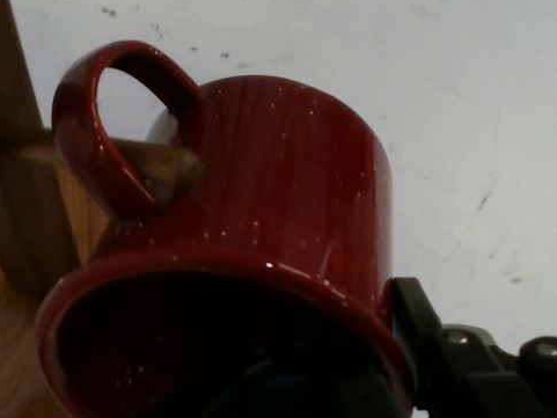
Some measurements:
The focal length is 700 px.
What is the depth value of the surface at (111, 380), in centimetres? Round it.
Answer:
19 centimetres
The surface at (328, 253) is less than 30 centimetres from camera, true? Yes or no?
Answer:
yes
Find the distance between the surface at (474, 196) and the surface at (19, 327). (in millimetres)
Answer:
240 millimetres
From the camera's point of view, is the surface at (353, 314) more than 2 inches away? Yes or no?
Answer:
yes
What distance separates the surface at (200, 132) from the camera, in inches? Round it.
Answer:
7 inches
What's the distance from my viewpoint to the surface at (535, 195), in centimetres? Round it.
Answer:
39 centimetres
